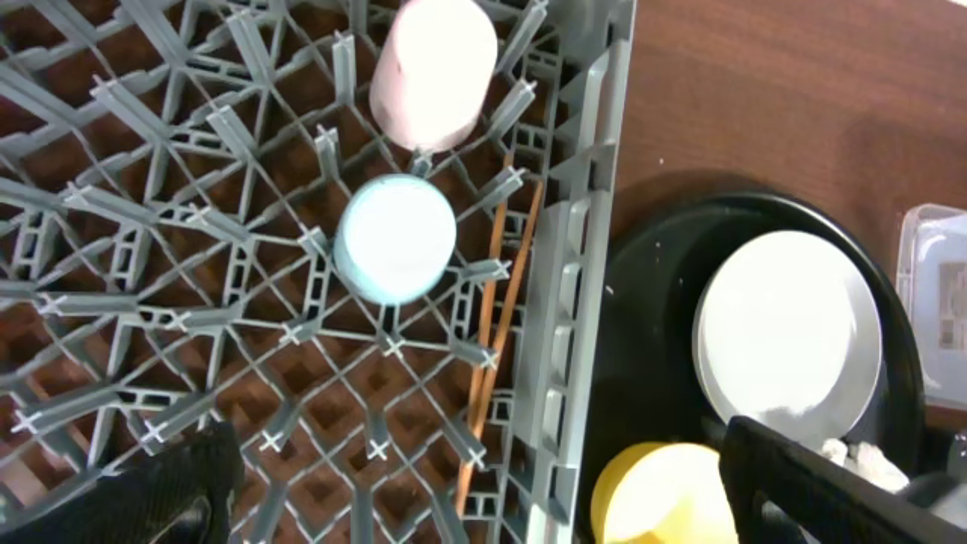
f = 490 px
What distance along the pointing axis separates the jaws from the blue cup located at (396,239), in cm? 15.8 centimeters
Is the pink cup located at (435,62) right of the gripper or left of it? left
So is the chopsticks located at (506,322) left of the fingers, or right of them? right
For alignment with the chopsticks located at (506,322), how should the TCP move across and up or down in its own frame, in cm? right by 1.6 centimeters and down by 11.3 centimeters
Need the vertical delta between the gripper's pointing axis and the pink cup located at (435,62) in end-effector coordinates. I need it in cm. up by 5.8 centimeters
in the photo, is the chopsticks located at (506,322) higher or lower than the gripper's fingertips higher
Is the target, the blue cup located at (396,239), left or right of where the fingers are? left
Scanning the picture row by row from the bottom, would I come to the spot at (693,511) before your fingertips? yes
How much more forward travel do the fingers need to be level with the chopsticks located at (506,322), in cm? 22.7 centimeters
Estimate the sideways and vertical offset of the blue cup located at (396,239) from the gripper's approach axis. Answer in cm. left by 4.4 centimeters and down by 2.1 centimeters
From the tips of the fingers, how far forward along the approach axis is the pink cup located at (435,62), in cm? 20.9 centimeters
